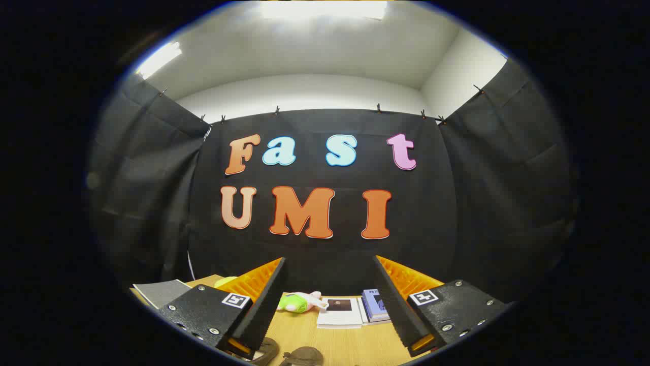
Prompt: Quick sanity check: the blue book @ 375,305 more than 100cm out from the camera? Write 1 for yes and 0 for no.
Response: 0

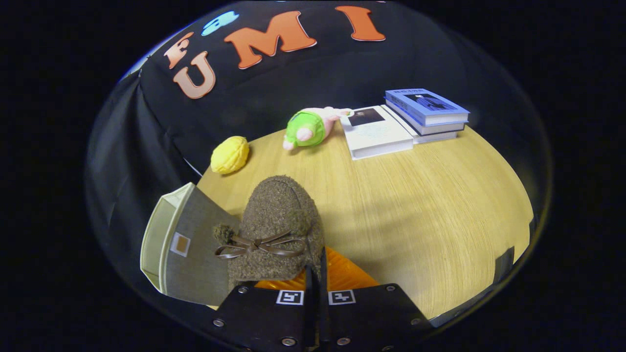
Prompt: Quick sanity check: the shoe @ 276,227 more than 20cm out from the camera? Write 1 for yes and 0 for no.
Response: 0

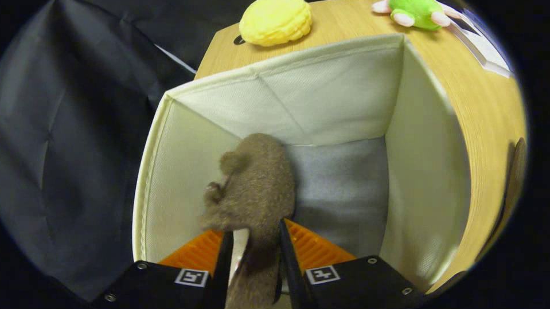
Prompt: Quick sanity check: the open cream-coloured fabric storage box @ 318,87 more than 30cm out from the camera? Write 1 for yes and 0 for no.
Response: 0

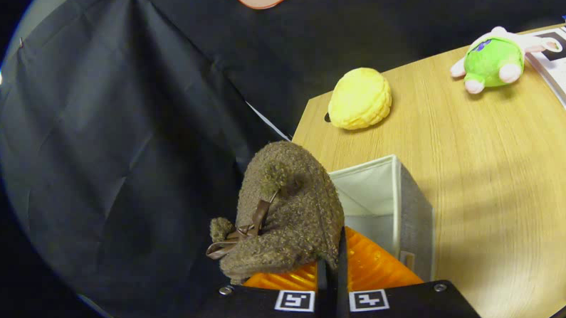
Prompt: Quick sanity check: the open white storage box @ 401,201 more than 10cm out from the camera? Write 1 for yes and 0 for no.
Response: 1

